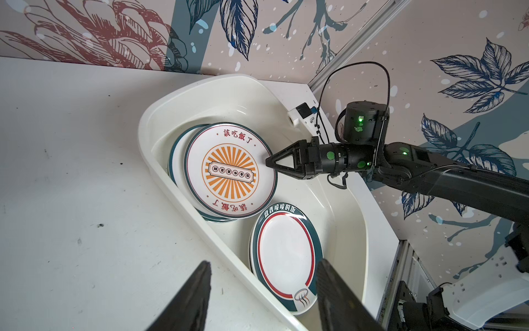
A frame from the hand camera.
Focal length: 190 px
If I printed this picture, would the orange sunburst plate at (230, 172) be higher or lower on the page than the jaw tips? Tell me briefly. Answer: In the picture, the orange sunburst plate at (230, 172) appears higher than the jaw tips.
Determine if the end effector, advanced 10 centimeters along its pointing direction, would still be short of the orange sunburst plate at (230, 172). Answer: yes
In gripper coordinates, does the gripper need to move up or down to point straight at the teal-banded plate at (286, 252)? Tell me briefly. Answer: Move the gripper down.
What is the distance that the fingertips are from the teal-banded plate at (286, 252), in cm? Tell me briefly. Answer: Looks like 31.7 centimeters.
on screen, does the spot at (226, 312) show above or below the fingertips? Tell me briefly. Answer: The spot at (226, 312) appears below the fingertips in the shot.
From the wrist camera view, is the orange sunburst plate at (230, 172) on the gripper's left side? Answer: yes
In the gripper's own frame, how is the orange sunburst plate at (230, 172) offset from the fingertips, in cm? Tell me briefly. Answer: Go 6.0 centimeters left, 9.5 centimeters down and 25.8 centimeters forward.
